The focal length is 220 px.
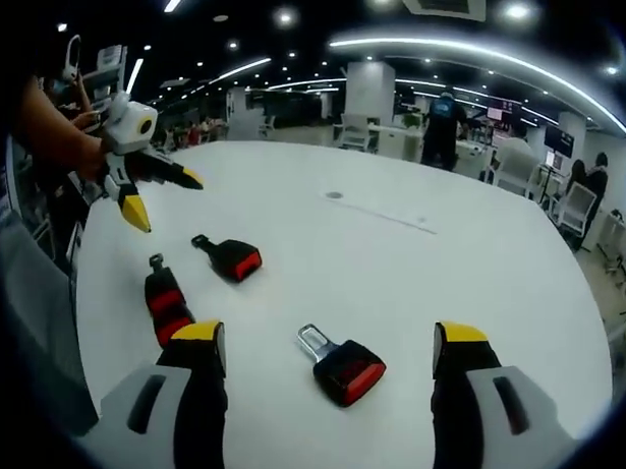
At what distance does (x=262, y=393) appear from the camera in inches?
6.08

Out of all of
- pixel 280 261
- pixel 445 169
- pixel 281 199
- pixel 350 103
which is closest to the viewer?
pixel 280 261

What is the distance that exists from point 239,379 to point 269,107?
654.2cm

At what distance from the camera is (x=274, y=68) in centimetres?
486.5

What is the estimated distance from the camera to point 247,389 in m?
0.16

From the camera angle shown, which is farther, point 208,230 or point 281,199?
point 281,199

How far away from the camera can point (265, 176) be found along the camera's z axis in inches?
27.45

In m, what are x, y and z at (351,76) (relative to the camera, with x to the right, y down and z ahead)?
(0.951, -4.062, 4.404)

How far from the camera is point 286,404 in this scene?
0.15m

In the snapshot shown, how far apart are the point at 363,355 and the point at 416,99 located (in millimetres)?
6219

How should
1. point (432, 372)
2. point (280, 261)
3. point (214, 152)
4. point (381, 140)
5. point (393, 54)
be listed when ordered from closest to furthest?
1. point (432, 372)
2. point (280, 261)
3. point (214, 152)
4. point (381, 140)
5. point (393, 54)

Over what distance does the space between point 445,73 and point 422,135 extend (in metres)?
3.56

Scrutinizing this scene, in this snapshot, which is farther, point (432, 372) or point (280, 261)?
point (280, 261)

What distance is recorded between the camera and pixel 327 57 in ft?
14.31

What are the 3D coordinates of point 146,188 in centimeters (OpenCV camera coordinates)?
(-75.9, -20.4, 74.6)

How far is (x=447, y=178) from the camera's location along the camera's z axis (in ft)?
2.28

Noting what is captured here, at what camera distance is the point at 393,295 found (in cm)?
25.2

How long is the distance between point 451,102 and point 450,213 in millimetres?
2450

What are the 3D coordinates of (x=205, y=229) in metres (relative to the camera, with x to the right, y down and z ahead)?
(-0.225, -0.010, 0.410)

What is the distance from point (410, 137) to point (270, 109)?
4397mm

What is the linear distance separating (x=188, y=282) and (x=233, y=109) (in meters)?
6.63

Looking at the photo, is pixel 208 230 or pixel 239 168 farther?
pixel 239 168

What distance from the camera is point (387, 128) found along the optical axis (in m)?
2.83
